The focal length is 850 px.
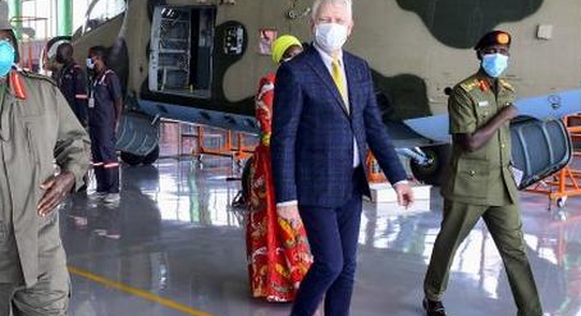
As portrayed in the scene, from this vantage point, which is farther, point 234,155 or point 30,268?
point 234,155

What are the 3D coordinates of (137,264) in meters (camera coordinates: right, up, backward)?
(-1.28, -0.89, -7.09)

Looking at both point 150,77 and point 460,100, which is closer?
point 460,100

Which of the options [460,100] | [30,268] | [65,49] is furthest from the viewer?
[65,49]

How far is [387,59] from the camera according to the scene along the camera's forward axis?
25.5 ft

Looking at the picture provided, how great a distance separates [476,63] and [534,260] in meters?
1.75

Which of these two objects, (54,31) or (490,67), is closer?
(490,67)

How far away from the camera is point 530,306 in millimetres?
5156

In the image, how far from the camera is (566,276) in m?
6.66

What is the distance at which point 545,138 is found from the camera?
28.1 feet

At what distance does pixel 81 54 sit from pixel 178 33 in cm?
184

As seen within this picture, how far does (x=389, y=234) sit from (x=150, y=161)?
22.2 feet

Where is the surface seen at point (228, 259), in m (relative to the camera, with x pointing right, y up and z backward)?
(-0.53, -0.87, -7.28)

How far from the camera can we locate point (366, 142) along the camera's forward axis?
14.9 ft

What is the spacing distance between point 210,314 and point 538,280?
8.57ft

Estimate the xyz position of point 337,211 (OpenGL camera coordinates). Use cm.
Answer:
(24, -27, -434)

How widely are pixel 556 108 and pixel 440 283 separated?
2.56 meters

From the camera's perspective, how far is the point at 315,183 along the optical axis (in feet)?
13.8

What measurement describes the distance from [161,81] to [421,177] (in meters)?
3.38

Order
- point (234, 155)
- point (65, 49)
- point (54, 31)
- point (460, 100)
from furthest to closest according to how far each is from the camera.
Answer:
point (54, 31), point (234, 155), point (65, 49), point (460, 100)

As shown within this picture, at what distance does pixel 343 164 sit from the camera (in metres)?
4.25

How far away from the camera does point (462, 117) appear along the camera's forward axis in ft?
16.6

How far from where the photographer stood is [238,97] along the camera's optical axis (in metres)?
8.99
